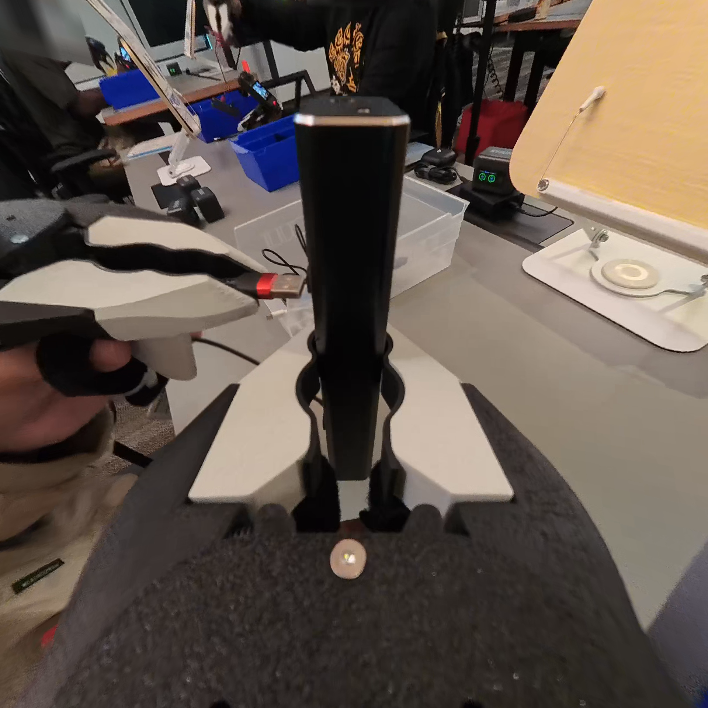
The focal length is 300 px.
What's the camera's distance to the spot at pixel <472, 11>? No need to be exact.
184 cm.
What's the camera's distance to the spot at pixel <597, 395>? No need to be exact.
31 cm.
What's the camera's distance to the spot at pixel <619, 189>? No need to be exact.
30 cm.
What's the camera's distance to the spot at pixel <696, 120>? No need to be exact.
26 cm.
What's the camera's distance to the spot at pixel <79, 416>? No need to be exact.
17 cm.
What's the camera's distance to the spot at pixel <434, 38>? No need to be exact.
94 cm.
